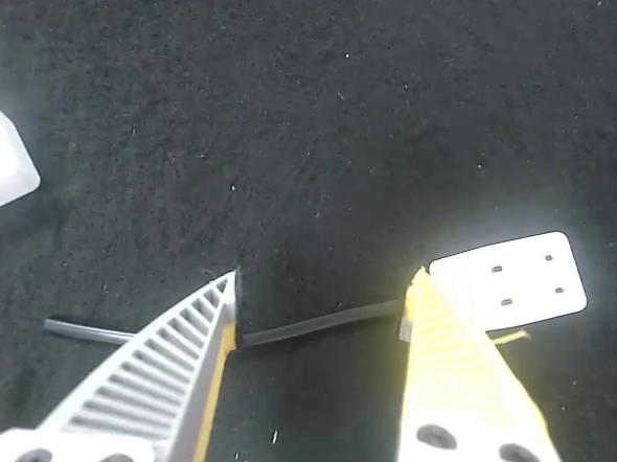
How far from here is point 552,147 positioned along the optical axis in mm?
221

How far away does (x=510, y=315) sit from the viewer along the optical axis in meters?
0.17

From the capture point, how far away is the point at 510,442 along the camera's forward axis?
0.07 m

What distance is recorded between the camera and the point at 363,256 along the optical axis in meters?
0.19

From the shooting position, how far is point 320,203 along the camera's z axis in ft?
0.62

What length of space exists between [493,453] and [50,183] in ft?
0.53

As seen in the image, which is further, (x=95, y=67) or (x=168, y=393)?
(x=95, y=67)

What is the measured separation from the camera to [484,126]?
0.22 meters

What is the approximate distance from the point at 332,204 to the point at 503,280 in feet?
0.22

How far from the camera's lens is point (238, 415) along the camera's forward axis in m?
0.16

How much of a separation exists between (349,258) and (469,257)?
1.70 inches

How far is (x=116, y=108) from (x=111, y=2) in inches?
2.00

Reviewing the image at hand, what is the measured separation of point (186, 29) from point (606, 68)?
205 millimetres

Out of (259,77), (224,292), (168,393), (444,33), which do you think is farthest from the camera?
(444,33)

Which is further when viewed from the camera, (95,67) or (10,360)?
(95,67)

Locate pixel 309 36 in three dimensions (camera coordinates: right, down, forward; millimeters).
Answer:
(0, -87, 211)

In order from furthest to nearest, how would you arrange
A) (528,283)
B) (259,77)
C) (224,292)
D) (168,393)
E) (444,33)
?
(444,33) → (259,77) → (528,283) → (224,292) → (168,393)

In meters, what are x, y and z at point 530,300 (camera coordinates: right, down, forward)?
(0.079, 0.025, 0.174)

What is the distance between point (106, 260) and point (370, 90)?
0.13m

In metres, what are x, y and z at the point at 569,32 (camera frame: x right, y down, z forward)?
(0.132, -0.100, 0.244)

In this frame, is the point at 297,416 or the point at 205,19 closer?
the point at 297,416

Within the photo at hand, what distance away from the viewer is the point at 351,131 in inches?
7.92

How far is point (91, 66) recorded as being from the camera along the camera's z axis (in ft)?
0.61
